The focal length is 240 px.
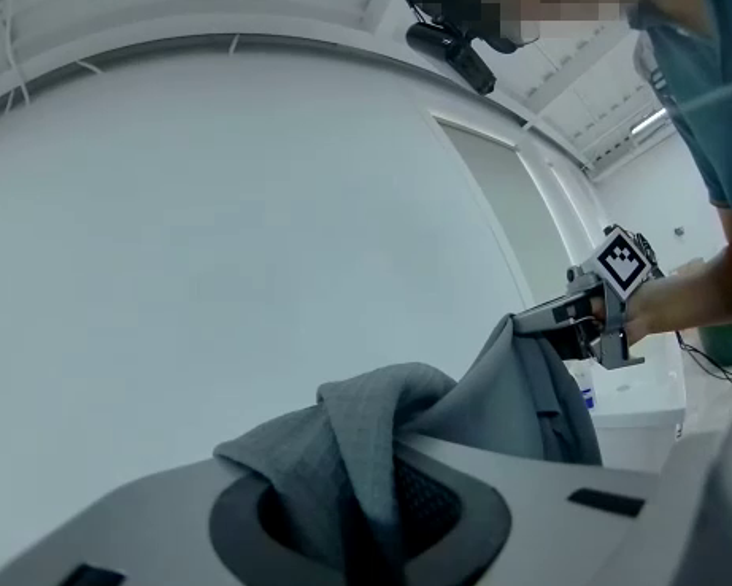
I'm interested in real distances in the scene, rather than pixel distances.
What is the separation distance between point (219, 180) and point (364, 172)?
436mm

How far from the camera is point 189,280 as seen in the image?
1.419 ft

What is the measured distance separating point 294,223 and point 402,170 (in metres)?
0.473

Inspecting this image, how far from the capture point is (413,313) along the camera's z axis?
0.632m

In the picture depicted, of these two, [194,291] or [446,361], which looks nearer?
[194,291]

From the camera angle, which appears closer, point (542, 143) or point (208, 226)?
point (208, 226)

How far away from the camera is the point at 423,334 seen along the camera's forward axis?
621 millimetres

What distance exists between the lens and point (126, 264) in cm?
37.7

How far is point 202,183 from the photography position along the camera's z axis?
0.506 m

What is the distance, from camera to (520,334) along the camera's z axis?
306 mm

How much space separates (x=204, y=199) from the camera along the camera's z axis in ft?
1.629

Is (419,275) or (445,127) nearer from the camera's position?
(419,275)

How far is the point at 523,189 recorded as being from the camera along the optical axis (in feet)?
5.154

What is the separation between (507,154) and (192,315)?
7.477 ft

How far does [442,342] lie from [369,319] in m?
0.220

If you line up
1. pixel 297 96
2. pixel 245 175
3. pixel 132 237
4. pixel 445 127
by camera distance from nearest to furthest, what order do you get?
pixel 132 237
pixel 245 175
pixel 297 96
pixel 445 127

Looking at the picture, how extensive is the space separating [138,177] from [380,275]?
697 millimetres

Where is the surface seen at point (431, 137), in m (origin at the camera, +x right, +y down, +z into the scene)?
(0.308, -0.717, 0.999)

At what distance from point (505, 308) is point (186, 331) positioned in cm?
94.8

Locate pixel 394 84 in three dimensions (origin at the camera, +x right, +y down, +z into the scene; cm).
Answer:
(17.5, -112.6, 108.2)

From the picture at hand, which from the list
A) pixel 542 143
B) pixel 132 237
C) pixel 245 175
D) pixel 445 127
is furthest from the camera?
pixel 542 143

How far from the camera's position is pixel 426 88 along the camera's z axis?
1235 mm

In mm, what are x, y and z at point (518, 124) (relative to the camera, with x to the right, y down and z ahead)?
(1452, -1583, 1835)
